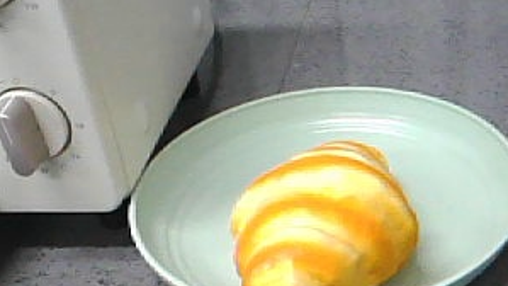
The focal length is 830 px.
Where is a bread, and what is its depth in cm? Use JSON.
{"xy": [323, 227], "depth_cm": 33.7}
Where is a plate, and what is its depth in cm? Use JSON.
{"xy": [456, 164], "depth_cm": 45.2}
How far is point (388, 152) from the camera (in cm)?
47.3
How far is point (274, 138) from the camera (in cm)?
48.4
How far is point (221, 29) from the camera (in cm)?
65.0
